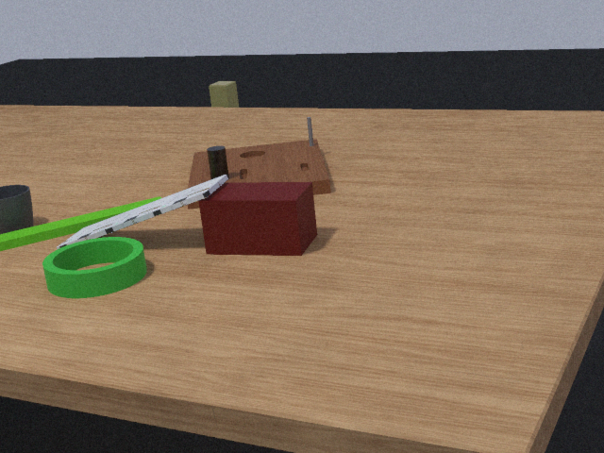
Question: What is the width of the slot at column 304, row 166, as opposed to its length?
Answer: 0.9 centimetres

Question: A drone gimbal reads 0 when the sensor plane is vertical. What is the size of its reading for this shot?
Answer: 20°

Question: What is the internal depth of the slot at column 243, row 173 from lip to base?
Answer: 0.7 centimetres

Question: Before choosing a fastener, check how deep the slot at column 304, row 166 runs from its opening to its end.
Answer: 0.5 centimetres

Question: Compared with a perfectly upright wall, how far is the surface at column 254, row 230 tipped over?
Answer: 0°

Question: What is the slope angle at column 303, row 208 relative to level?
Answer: 90°

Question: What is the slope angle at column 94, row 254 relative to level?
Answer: 90°

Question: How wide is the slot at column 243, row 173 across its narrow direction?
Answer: 0.9 centimetres

